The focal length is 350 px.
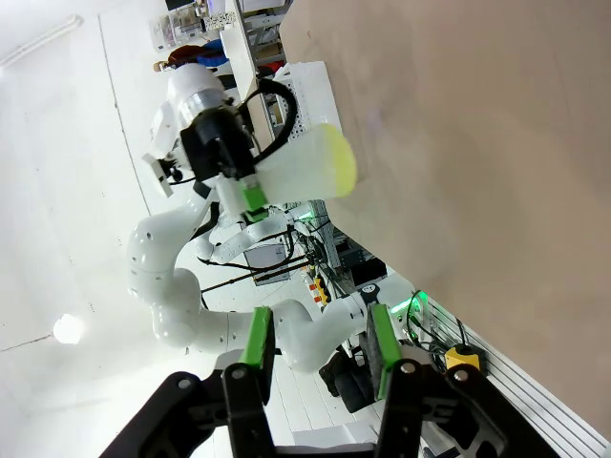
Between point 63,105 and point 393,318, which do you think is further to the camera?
point 63,105

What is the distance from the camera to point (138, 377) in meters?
3.93

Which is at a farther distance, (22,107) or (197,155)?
(22,107)

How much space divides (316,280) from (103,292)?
375.4cm

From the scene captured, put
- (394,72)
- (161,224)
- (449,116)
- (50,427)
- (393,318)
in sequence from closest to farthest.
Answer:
(449,116) < (394,72) < (161,224) < (393,318) < (50,427)

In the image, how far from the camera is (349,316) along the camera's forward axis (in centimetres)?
87.1

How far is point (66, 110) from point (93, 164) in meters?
0.90

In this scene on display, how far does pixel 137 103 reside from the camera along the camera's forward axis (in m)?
4.09

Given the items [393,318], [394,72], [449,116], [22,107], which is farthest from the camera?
[22,107]

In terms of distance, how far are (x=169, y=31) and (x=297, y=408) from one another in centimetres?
498.8

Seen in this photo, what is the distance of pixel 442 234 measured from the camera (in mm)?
443

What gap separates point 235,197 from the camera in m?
0.45

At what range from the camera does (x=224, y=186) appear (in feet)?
1.47

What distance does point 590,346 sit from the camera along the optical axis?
22.2cm

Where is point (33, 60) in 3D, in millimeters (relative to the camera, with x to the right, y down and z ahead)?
(-3865, -2474, 3284)

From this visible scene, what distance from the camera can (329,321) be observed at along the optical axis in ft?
2.81

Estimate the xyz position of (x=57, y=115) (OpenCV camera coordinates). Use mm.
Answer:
(-3415, -1638, 3644)

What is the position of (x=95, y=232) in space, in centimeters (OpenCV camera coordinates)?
(-292.3, -4.7, 416.2)

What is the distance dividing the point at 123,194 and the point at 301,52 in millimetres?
4300

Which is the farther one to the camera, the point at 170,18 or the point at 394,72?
the point at 170,18

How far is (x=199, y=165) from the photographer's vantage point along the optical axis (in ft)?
1.49

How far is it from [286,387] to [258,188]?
3278 mm

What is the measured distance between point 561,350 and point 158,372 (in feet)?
15.39
